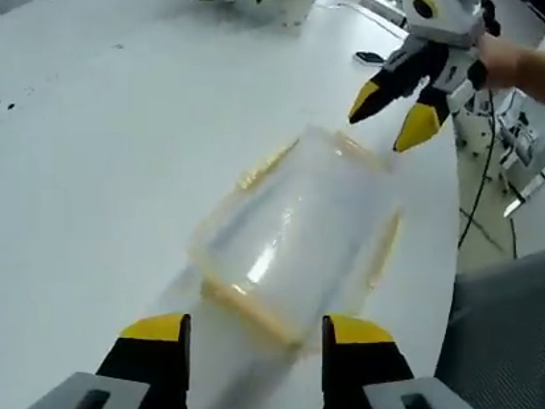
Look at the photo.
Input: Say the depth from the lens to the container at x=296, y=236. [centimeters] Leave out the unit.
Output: 26.4
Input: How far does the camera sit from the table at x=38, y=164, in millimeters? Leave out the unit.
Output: 209
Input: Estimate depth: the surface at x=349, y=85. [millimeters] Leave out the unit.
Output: 506
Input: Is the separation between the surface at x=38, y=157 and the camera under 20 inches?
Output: yes
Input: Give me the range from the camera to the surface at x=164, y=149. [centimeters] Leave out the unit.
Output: 27.3
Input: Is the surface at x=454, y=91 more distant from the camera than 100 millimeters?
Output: yes
